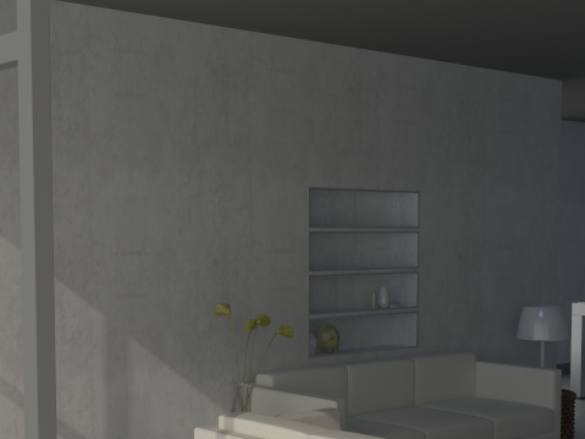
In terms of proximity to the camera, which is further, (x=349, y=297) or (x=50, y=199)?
(x=349, y=297)

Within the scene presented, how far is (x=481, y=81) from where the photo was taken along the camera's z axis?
7.26 meters

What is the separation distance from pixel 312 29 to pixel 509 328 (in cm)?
272

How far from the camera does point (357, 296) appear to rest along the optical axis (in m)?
6.80

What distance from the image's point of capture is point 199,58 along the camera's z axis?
576cm

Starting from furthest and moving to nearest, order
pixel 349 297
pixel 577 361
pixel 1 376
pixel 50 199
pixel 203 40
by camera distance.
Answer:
pixel 577 361, pixel 349 297, pixel 203 40, pixel 1 376, pixel 50 199

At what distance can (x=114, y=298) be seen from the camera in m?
5.40

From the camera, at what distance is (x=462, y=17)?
5582 millimetres

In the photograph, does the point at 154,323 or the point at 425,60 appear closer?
the point at 154,323

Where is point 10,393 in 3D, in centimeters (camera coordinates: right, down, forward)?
(-132, 81, 503)

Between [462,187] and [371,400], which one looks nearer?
[371,400]

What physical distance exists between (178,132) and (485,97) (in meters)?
2.50

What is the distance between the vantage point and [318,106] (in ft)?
20.7

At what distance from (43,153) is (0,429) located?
342cm

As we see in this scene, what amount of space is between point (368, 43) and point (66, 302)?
7.75 ft

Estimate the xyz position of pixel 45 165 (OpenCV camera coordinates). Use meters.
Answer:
(-0.42, -0.09, 1.89)

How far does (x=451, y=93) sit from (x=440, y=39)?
2.92ft

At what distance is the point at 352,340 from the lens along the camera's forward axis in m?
6.77

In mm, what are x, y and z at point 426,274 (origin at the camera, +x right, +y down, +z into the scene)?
(860, 352, 6911)

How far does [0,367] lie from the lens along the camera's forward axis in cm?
500

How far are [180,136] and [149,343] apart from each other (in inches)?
42.5

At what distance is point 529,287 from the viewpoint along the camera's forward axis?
25.0 feet

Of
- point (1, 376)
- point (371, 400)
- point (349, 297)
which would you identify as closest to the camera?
point (1, 376)
